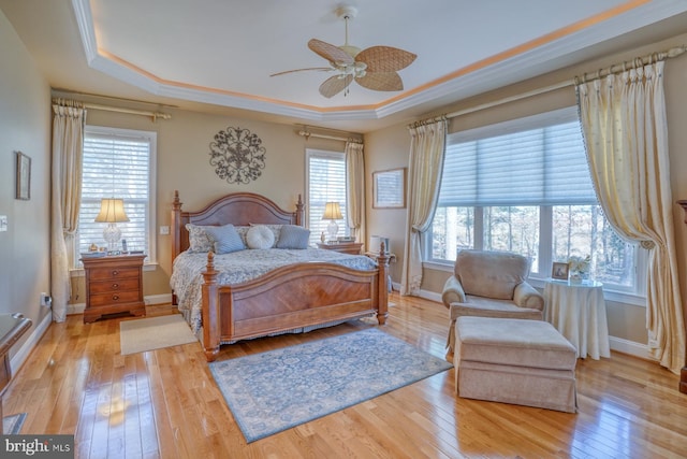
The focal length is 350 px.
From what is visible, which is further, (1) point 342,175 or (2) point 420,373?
(1) point 342,175

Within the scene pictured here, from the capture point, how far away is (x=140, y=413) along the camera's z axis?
7.24ft

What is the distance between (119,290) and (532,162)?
4.99 m

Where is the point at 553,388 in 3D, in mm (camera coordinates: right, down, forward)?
(1353, 1024, 2248)

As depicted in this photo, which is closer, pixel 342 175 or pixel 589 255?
pixel 589 255

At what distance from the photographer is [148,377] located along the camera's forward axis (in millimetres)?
2682

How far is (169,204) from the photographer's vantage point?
4.83 m

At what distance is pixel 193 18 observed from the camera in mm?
2859

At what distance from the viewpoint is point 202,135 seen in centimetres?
502

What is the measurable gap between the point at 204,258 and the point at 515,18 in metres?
3.81

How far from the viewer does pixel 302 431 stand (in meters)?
2.05

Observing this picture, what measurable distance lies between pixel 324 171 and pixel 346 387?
4159mm

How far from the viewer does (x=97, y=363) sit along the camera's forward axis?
9.58 ft

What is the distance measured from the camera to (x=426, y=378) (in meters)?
2.69

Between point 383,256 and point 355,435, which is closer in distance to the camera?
point 355,435

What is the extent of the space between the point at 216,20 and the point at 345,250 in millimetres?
3588

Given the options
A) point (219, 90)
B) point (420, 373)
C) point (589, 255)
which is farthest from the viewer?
point (219, 90)

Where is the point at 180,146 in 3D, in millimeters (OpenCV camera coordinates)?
(-2281, -1159, 4891)

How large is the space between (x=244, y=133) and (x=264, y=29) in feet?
8.05

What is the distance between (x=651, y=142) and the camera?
9.45ft

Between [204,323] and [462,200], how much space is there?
3.48m

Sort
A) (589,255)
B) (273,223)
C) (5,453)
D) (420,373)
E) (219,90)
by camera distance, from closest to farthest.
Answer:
(5,453) < (420,373) < (589,255) < (219,90) < (273,223)

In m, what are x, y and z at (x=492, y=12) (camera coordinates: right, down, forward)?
(1.19, -1.74, 2.79)
